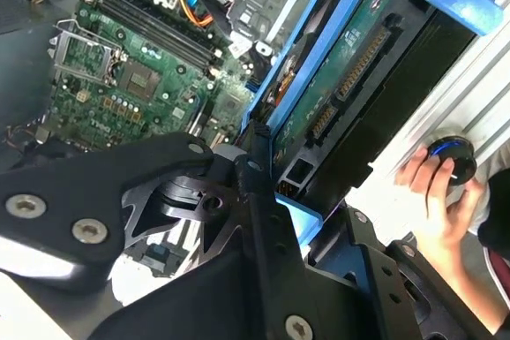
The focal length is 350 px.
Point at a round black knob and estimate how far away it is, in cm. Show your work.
Pixel: (456, 148)
Endpoints: (441, 138), (471, 177)
Apparent span = sqrt((471 - 441)^2 + (177 - 138)^2) = 49 px
True span: about 6.1 cm
Distance from the camera = focal length * true span / apparent span = 350 * 6.1 / 49 = 43.6 cm
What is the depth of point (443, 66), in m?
0.100
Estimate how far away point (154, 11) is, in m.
0.369
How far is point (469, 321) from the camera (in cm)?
9.5
